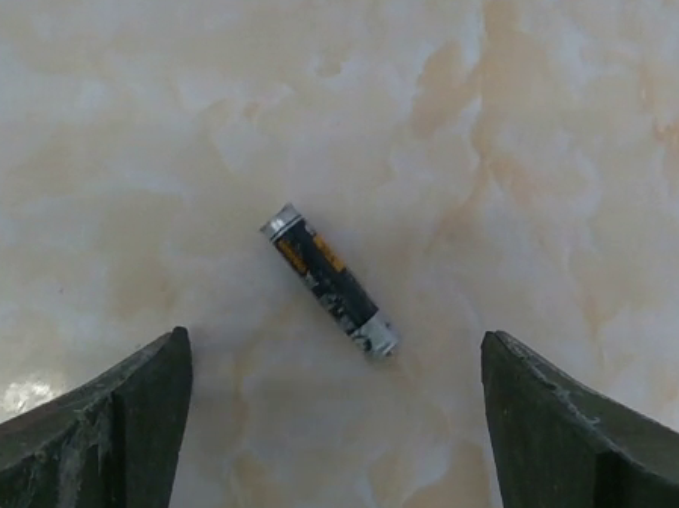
fingertips to the dark grey battery (millimeters) = 26
